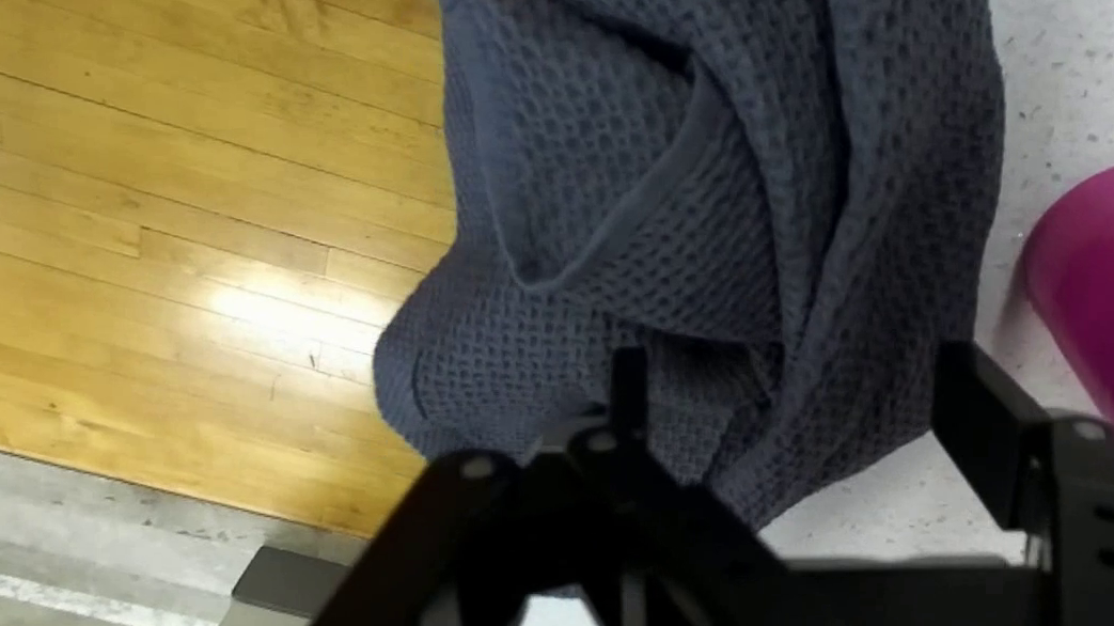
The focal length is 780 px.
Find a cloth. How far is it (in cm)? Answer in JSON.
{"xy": [726, 112], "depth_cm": 16.3}
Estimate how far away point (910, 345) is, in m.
0.201
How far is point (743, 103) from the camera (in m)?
0.156
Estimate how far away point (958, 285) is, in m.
0.201
